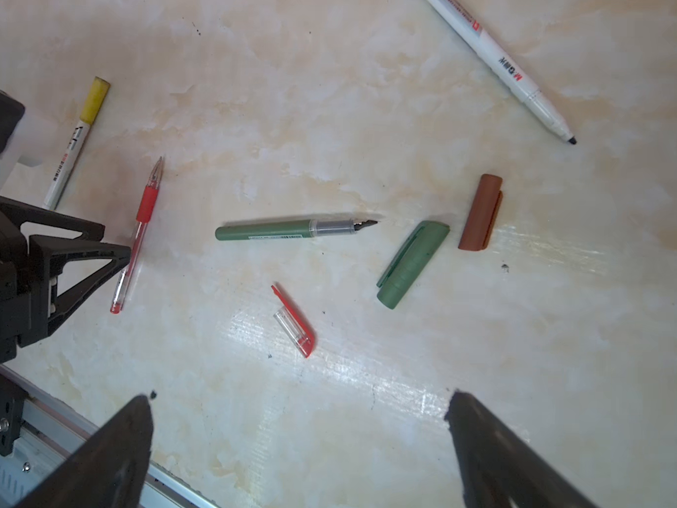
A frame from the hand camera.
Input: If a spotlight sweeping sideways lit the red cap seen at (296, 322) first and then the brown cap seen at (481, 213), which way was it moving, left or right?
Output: right
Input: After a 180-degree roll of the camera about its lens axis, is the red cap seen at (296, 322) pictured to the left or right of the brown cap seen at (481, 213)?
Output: right
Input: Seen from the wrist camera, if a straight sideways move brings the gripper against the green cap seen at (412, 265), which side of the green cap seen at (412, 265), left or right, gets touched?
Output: left
